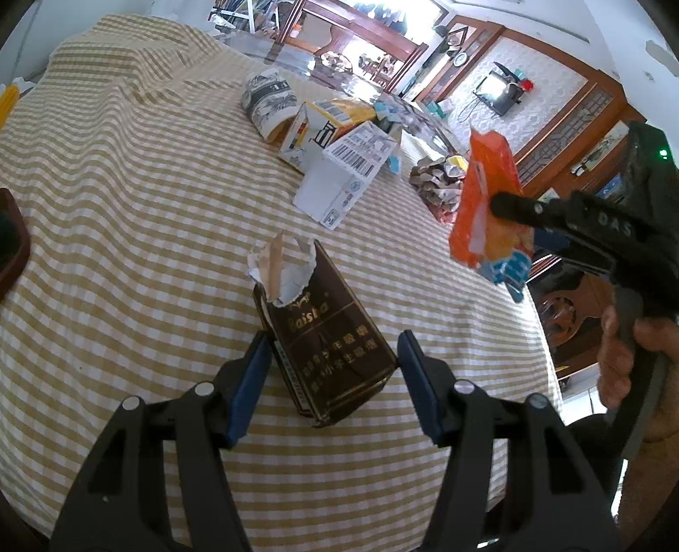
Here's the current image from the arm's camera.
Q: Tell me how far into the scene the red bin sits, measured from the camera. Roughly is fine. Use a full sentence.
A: This photo doesn't show any red bin.
Q: How far away does the dark brown cardboard cigarette pack sit from the point where this was shot? Roughly is fine. Use a full sentence.
A: The dark brown cardboard cigarette pack is at a depth of 107 millimetres.
Q: Are the camera and the surface at [258, 121] more than 93 millimetres apart? Answer yes or no.
A: yes
